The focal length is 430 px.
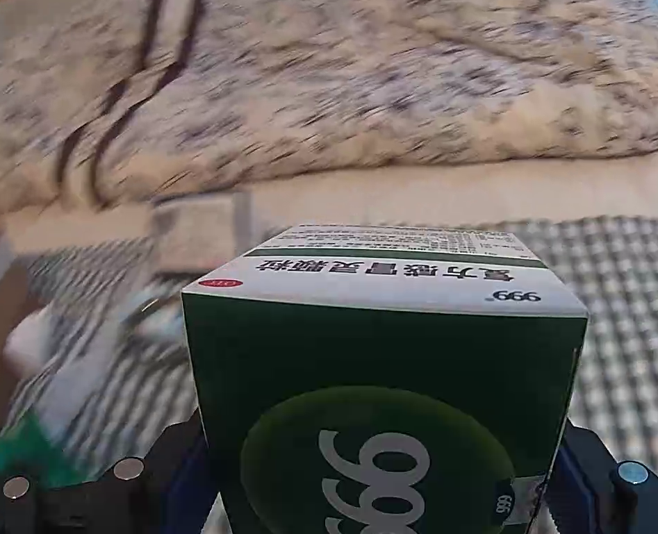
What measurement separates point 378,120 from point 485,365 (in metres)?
0.424

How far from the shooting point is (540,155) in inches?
17.02

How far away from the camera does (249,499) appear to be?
0.298 ft

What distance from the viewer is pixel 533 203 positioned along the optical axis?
384mm

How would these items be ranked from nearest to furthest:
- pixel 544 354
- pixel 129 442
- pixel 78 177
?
pixel 544 354, pixel 129 442, pixel 78 177

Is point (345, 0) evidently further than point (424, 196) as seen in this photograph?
Yes

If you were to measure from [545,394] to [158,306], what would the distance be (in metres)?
0.342

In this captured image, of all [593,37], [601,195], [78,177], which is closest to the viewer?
[601,195]

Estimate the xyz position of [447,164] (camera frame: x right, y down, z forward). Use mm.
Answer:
(133, -117, 466)

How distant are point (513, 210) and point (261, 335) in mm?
363

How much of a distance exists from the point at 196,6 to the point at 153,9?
0.097m

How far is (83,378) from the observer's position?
32.3 centimetres

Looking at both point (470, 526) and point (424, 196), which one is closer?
point (470, 526)

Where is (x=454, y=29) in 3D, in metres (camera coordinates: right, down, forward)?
(0.176, -0.353, 0.543)

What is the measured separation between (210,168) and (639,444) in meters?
0.520

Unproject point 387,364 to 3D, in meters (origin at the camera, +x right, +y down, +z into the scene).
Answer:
(0.010, 0.017, 0.074)

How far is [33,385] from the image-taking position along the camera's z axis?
13.37 inches

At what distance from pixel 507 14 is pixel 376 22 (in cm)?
23.8

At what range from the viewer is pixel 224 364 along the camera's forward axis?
8.3 cm

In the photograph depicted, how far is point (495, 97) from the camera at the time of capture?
1.399 ft

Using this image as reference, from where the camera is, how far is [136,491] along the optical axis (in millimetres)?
71

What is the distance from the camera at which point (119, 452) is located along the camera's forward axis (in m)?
0.267

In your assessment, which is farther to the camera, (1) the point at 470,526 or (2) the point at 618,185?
(2) the point at 618,185
